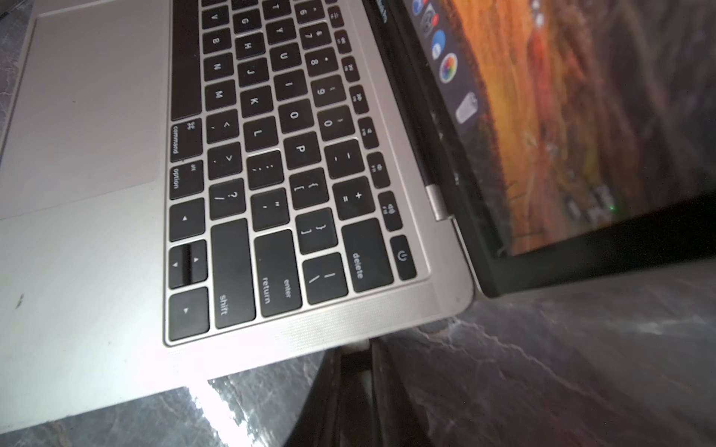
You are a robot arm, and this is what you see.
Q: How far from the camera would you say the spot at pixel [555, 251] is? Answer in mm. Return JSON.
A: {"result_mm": 69}
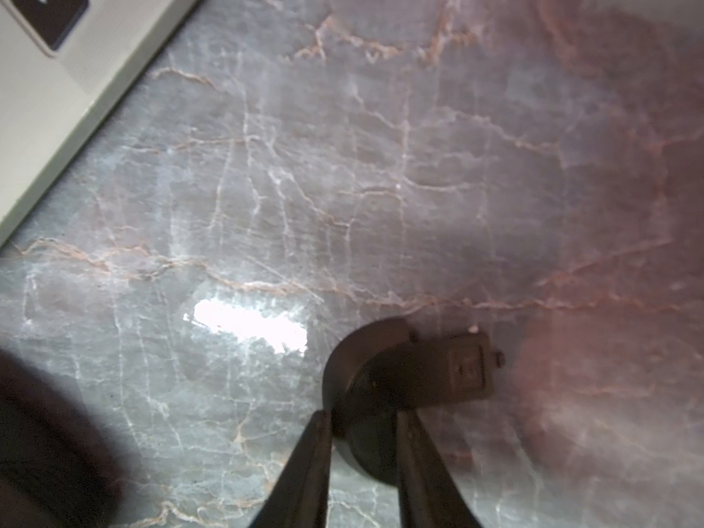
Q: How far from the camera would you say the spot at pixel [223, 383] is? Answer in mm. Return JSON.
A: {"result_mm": 103}
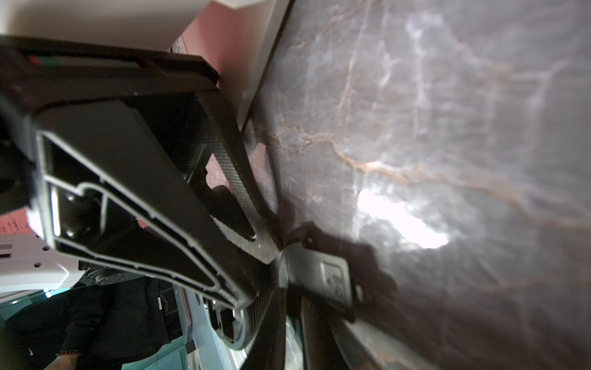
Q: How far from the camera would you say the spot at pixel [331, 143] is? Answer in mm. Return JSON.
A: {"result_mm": 73}
